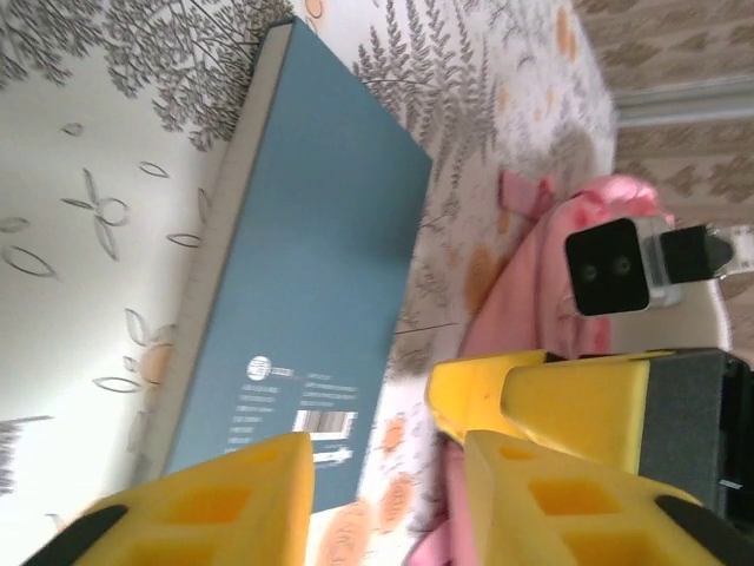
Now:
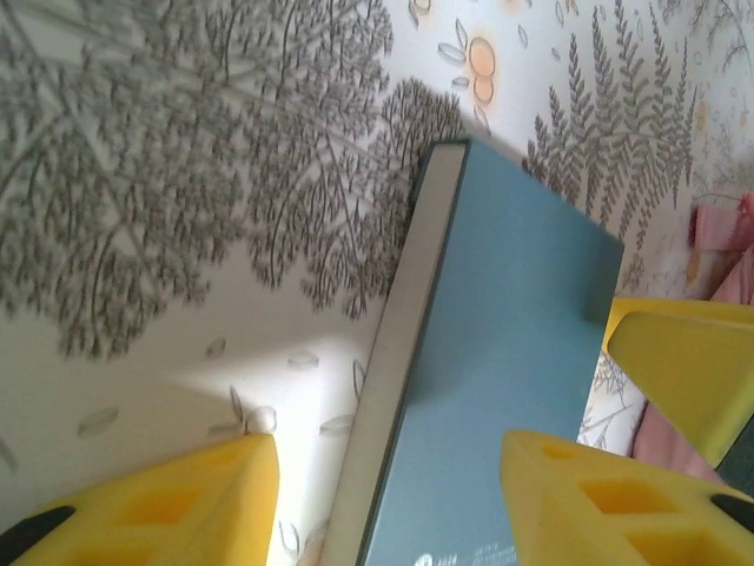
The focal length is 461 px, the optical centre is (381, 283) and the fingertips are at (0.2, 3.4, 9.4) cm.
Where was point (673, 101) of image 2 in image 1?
[477, 78]
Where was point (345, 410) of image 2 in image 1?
[191, 229]
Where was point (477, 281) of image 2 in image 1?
[303, 135]
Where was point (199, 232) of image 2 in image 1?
[60, 25]
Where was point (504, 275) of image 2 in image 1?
[327, 140]
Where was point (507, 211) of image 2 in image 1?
[327, 89]
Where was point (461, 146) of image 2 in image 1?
[288, 25]
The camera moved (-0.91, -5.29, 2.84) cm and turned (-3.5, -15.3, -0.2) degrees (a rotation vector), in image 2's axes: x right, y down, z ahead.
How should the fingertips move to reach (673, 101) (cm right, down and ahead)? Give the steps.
Same point in image 1: (477, 78)
Lens distortion: small
With the camera's turn undone = (477, 78) rotated by (3.5, 15.3, 0.2) degrees = (623, 21)
Shift in y = 21 - 101 = -80 px
Pixels from centre = 21 - 283 = -262 px
Depth = (focal length * move down - pixels from centre * move ahead) / shift = (461 * (-5.29) - (-262) * 2.84) / (-80) = (-2438.69 - (-744.08)) / (-80) = -1694.61 / (-80) = 21.2 cm
Right of the camera: about 13.6 cm
Down from the camera: about -8.5 cm
Offset = (right, down, depth) - fingertips = (13.6, -8.5, 21.2) - (0.2, 3.4, 9.4) = (13.4, -11.9, 11.8) cm
Would closing now pinch that exact spot? no
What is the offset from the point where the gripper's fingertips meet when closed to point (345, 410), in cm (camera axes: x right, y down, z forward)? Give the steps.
Same point in image 1: (191, 229)
Lens distortion: small
With the camera's turn undone = (191, 229) rotated by (3.5, 15.3, 0.2) degrees = (323, 204)
Shift in y = 204 - 410 = -206 px
Pixels from centre = 204 - 283 = -79 px
Depth = (focal length * move down - pixels from centre * move ahead) / shift = (461 * (-5.29) - (-79) * 2.84) / (-206) = (-2438.69 - (-224.36)) / (-206) = -2214.33 / (-206) = 10.7 cm
Right of the camera = (x - centre x) * depth / focal length = (345 - 381) * 10.7 / 461 = -0.8 cm
Down from the camera = (y - centre y) * depth / focal length = (410 - 283) * 10.7 / 461 = 2.9 cm
Offset = (right, down, depth) - fingertips = (-0.8, 2.9, 10.7) - (0.2, 3.4, 9.4) = (-1.0, -0.5, 1.3) cm
Would closing now pinch that exact spot? maybe
